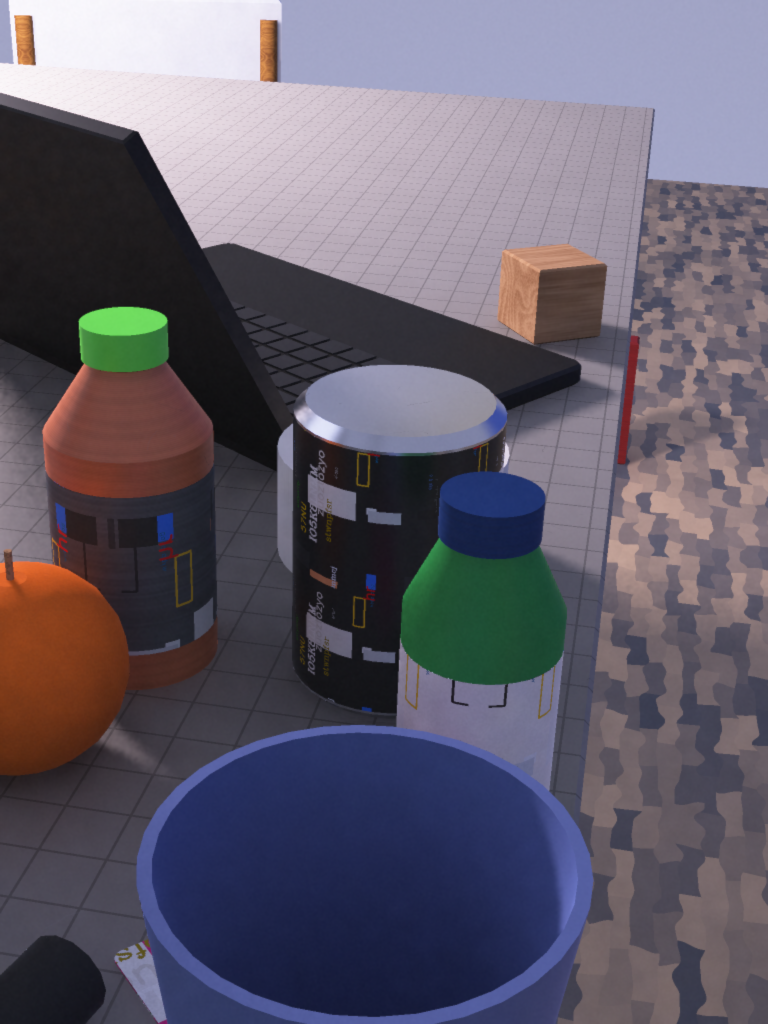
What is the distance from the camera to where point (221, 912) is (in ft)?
1.047

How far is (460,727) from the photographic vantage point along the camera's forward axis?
1.363 feet

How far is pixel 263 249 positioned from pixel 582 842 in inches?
31.43

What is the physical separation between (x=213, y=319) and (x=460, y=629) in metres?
0.255

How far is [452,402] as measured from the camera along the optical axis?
49.4cm

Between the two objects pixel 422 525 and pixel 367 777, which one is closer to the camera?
pixel 367 777

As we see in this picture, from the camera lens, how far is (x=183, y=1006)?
26.6 centimetres

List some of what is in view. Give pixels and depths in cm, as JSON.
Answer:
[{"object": "bottle", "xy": [137, 494], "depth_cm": 49.1}, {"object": "can", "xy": [374, 514], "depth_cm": 47.5}]

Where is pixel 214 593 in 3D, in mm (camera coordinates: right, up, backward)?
(-63, -31, -538)

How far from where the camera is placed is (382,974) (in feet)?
1.129

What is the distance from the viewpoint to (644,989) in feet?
5.092

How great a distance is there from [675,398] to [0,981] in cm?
285.7

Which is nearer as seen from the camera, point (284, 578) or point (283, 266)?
point (284, 578)

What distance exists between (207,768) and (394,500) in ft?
0.582

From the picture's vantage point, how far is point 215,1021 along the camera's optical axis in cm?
25.8

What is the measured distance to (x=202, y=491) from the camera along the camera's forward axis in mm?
509

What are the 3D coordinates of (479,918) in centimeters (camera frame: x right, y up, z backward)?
(2.2, -9.2, -32.6)

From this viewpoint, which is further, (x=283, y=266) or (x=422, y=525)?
(x=283, y=266)
